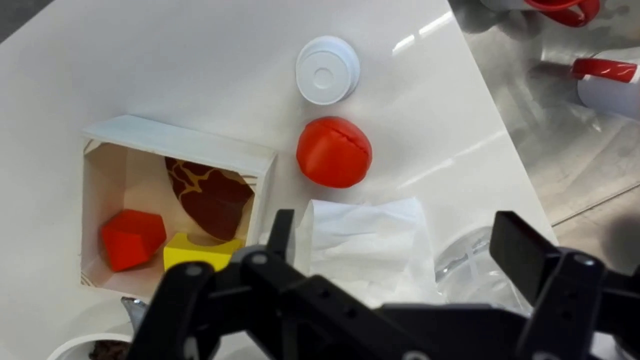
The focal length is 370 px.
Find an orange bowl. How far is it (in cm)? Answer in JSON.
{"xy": [334, 152], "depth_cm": 26.6}
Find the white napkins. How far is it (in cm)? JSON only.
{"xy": [370, 244], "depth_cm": 27.9}
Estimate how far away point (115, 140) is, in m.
0.25
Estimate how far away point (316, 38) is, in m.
0.28
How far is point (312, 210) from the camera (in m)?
0.28
